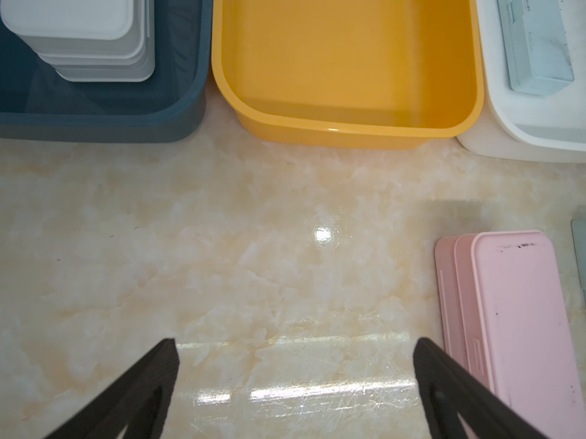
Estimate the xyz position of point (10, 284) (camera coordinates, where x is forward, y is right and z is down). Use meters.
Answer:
(0.220, -0.247, 0.053)

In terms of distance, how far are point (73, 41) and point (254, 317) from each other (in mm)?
262

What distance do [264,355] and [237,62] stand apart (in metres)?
0.285

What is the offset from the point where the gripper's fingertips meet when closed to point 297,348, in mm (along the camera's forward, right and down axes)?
(148, 3, 70)

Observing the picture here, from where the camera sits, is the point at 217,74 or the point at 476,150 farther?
the point at 476,150

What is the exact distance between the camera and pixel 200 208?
0.249m

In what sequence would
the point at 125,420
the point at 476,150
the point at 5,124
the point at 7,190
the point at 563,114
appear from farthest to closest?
the point at 563,114
the point at 476,150
the point at 7,190
the point at 5,124
the point at 125,420

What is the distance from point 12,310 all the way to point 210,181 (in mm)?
195

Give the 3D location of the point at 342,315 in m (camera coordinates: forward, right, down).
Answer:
(0.253, 0.051, 0.092)

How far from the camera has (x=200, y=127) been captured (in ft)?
0.851

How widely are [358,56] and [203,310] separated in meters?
0.314

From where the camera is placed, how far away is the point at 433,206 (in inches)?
11.09

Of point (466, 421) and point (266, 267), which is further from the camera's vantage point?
point (266, 267)

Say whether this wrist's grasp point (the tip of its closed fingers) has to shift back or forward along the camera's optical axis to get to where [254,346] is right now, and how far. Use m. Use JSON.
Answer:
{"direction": "forward", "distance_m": 0.143}

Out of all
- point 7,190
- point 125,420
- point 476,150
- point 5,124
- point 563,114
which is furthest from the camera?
point 563,114

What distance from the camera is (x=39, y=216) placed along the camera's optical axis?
22.9 cm

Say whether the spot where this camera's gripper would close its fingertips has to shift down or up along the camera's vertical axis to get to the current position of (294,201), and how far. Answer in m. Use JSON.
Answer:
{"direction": "up", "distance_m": 0.067}

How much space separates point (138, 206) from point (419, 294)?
0.302 meters

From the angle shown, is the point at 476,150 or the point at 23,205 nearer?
the point at 23,205

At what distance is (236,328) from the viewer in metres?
0.239

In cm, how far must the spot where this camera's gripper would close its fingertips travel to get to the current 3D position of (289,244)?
16.2

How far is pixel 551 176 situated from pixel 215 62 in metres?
0.414

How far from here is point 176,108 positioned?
18.4 cm

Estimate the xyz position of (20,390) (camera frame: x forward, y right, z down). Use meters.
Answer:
(0.212, -0.228, 0.134)

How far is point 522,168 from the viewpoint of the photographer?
303 mm

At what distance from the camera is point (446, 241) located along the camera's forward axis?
0.258 m

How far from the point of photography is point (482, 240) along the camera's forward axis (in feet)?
0.720
